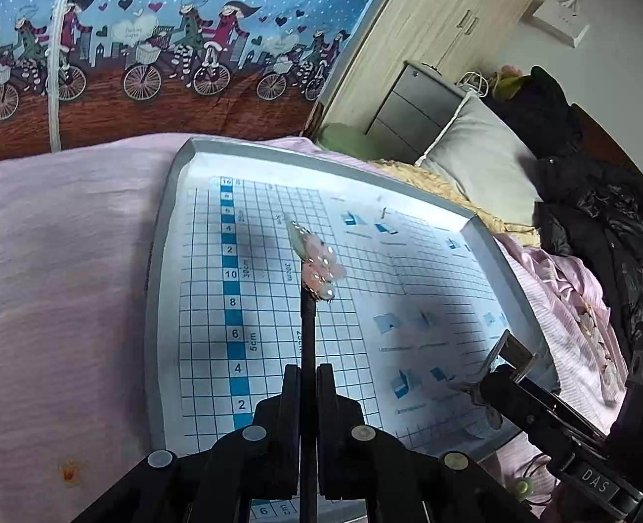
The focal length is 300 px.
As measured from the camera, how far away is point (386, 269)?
255 millimetres

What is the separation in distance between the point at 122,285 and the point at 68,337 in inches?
1.74

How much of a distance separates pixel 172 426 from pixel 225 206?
15.9 cm

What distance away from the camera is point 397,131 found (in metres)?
1.016

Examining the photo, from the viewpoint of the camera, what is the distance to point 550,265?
49.9 centimetres

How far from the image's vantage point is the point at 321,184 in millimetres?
278

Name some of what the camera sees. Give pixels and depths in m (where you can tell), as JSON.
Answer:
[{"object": "pink bedspread", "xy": [31, 282]}, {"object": "pillow", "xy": [485, 165], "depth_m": 0.627}, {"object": "bead", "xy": [522, 486], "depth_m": 0.170}, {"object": "dark hair stick", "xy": [308, 358], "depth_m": 0.115}, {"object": "grey grid-lined tray", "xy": [162, 238], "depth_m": 0.155}]

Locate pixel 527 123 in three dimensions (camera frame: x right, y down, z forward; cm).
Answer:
(61.6, -43.1, 68.6)

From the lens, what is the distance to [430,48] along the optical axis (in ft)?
2.876

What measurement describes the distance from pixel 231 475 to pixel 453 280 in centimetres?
28.7

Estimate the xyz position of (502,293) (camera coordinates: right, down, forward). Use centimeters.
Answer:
(22.0, 3.2, 32.0)

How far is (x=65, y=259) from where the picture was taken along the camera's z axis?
0.136 meters

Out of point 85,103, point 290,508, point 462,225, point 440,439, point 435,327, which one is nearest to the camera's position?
point 290,508

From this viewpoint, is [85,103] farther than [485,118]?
No

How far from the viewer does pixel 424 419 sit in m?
0.177

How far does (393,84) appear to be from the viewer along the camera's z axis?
0.979 m

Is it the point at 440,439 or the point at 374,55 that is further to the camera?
the point at 374,55

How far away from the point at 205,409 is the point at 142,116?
750mm
